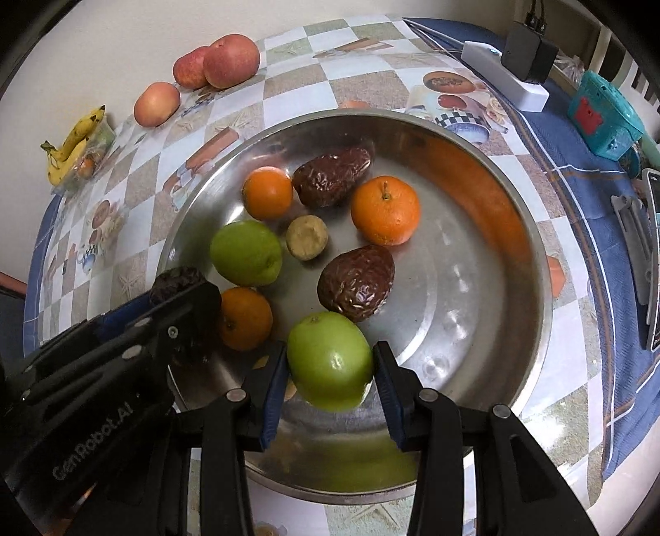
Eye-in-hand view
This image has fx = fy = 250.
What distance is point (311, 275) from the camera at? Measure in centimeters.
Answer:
15.7 centimeters
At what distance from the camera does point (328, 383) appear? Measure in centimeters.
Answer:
9.8 centimeters
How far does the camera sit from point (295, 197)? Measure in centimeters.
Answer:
16.9 centimeters
